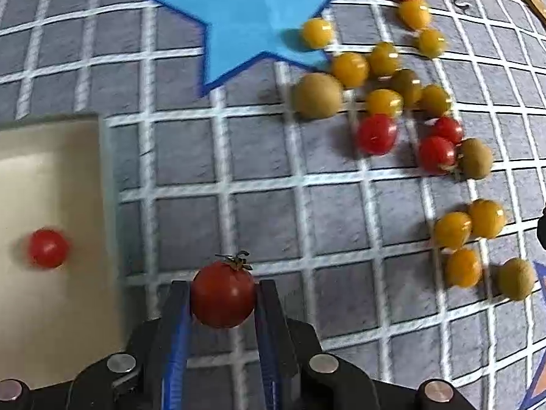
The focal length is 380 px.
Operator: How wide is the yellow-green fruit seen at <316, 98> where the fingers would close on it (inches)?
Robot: 1.0 inches.
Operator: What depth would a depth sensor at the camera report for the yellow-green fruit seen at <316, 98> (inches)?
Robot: 7.3 inches.
